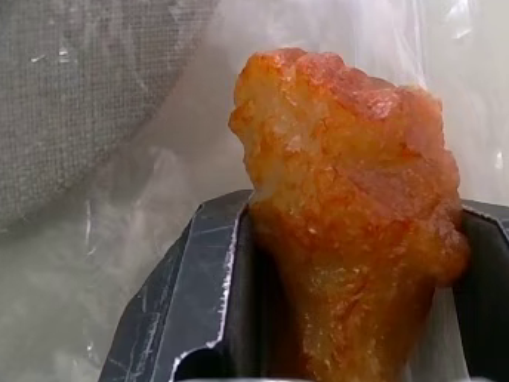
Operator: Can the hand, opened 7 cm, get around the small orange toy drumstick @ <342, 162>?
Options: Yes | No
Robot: Yes
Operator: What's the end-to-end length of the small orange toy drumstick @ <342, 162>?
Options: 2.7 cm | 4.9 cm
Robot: 4.9 cm
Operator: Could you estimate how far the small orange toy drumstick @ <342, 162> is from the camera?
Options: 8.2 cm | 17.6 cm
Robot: 8.2 cm
